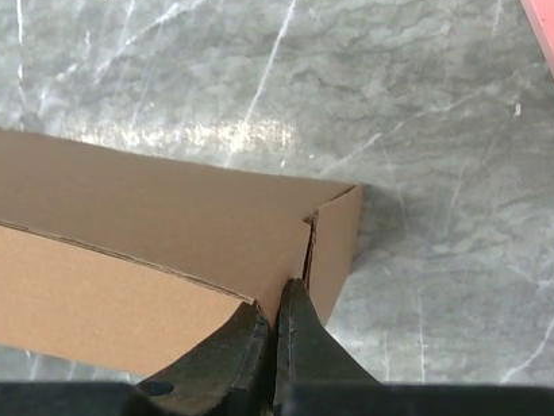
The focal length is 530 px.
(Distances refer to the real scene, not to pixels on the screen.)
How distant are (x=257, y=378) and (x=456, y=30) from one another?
29.7 cm

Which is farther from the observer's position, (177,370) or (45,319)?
(45,319)

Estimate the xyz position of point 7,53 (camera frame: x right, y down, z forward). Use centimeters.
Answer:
(-19.3, -11.1, 39.1)

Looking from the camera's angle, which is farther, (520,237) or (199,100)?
(199,100)

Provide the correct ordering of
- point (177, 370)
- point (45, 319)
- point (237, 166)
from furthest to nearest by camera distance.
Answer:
point (237, 166), point (45, 319), point (177, 370)

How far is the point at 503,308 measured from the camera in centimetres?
32.2

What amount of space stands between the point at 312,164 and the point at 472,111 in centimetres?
10.3

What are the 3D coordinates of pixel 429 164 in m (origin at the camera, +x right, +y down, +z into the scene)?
(0.095, -0.027, 0.329)

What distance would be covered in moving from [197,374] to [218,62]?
30.1 centimetres

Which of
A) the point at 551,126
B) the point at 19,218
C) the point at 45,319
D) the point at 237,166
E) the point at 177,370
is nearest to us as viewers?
the point at 177,370

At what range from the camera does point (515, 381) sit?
32.1cm

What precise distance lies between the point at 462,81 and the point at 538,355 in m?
0.17

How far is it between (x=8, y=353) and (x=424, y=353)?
0.30 meters

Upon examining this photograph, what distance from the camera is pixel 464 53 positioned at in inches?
12.66

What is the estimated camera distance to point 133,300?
0.576ft

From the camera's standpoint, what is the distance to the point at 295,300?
0.12 meters

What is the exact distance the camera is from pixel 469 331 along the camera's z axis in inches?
12.85

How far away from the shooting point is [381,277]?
1.107 ft

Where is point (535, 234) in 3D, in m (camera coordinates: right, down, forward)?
(0.158, 0.016, 0.316)

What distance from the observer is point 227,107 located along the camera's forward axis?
35.6cm

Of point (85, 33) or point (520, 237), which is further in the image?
point (85, 33)

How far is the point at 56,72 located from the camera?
383 mm

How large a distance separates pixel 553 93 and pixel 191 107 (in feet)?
0.75
